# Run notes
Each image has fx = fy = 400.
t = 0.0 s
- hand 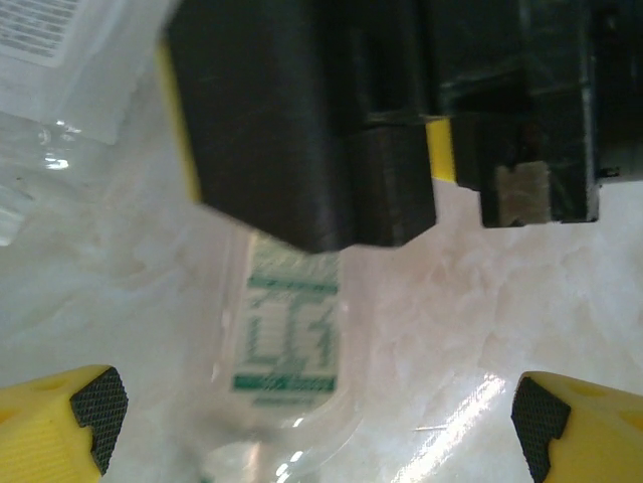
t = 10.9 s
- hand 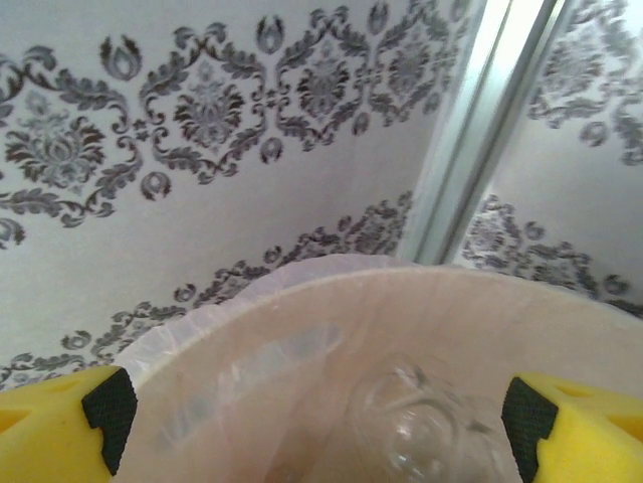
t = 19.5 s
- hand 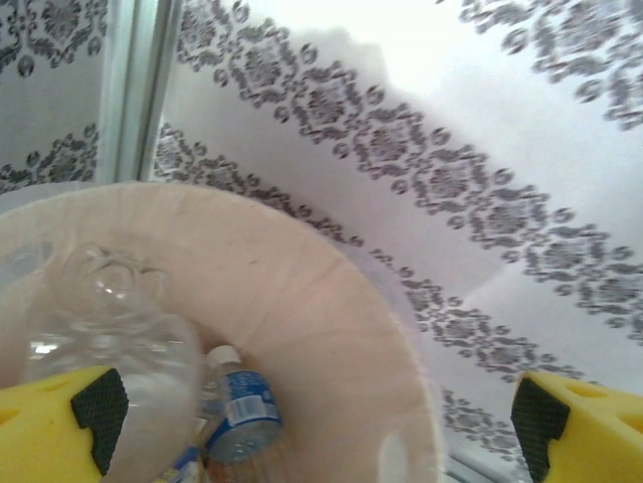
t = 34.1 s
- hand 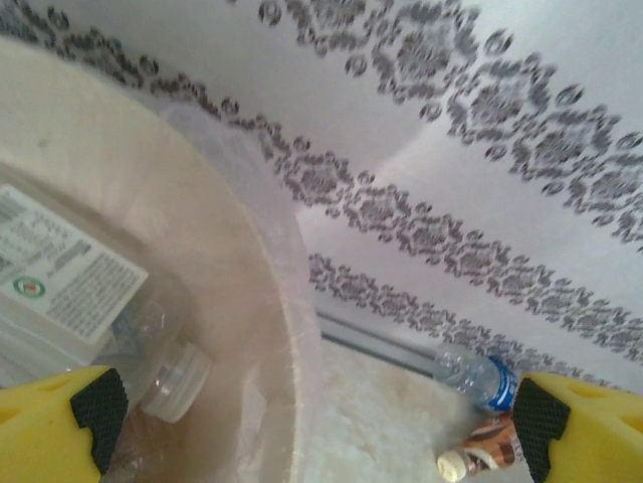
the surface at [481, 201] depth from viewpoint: 325 mm.
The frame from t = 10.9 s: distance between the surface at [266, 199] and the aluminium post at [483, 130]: 152 mm.
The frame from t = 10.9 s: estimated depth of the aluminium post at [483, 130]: 262 mm.
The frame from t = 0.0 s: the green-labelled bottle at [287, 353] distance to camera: 168 mm.
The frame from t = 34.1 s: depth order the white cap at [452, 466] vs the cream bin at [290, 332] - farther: The white cap.
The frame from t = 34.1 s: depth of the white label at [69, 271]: 193 mm.
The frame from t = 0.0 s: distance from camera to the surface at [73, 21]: 126 mm.
